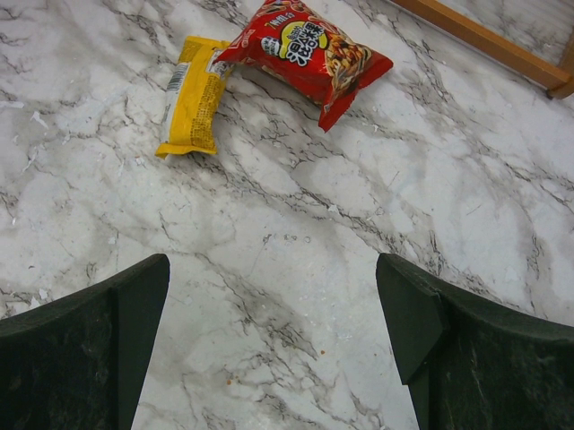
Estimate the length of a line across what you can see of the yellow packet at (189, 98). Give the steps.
Actual span ≈ 4.6 cm
Opposite edges: (166, 94), (218, 104)
Span in pixels = √((218 - 166)² + (104 - 94)²) = 53 px
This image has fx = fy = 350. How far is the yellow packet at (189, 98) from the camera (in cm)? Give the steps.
Distance from the camera = focal length × actual span / span in pixels = 350 × 4.6 / 53 = 30.4 cm
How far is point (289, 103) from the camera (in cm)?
33.5
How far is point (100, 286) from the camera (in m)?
0.10
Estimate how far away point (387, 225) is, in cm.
32.3
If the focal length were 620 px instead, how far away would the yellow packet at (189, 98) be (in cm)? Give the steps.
Distance from the camera = focal length × actual span / span in pixels = 620 × 4.6 / 53 = 53.8 cm
